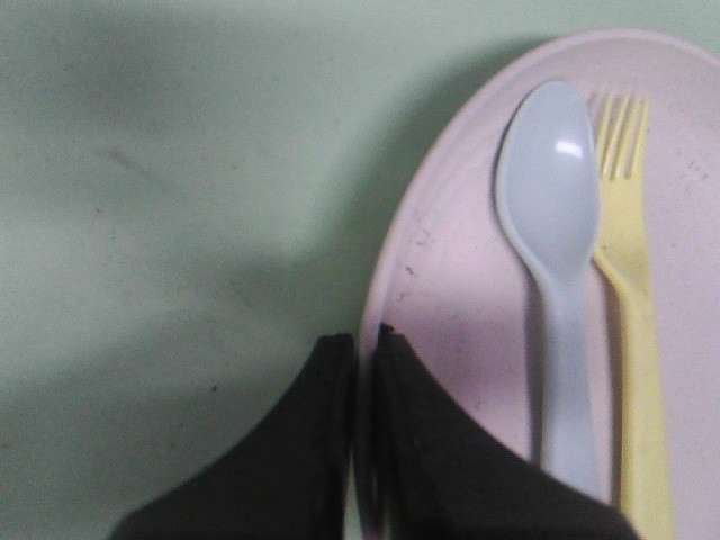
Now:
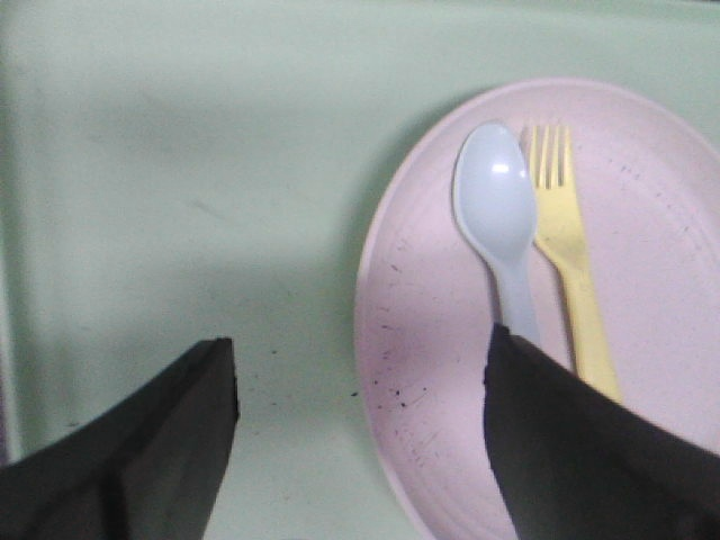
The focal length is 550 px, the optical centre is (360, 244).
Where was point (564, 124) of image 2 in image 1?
[639, 95]
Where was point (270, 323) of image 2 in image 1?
[217, 343]
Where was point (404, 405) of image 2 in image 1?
hidden
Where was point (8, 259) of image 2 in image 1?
out of view
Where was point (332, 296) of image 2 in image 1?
[314, 306]
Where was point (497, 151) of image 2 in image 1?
[563, 121]
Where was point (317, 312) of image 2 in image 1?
[290, 328]
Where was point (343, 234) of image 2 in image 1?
[337, 215]
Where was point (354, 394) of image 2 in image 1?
hidden
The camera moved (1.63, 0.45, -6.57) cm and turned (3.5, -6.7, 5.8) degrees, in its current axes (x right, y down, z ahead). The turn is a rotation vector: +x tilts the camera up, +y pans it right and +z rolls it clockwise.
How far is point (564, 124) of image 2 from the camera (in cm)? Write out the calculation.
Same point in image 1: (639, 95)
Lens distortion: small
Corrected for the turn = (639, 95) rotated by (-3.5, 6.7, -5.8) degrees = (703, 90)
Parallax in x = 703 - 564 = 139 px
Pixels from centre = 703 - 360 = 343 px
Depth = (focal length * move right - pixels from centre * move ahead) / parallax = (550 * 1.63 - 343 * (-6.57)) / 139 = (896.5 - (-2253.51)) / 139 = 3150.01 / 139 = 22.7 cm
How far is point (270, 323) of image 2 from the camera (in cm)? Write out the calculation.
Same point in image 1: (217, 343)
Lens distortion: small
Corrected for the turn = (217, 343) rotated by (-3.5, 6.7, -5.8) degrees = (295, 386)
Parallax in y = 386 - 323 = 63 px
Pixels from centre = 386 - 244 = 142 px
Depth = (focal length * move down - pixels from centre * move ahead) / parallax = (550 * 0.45 - 142 * (-6.57)) / 63 = (247.5 - (-932.94)) / 63 = 1180.44 / 63 = 18.7 cm
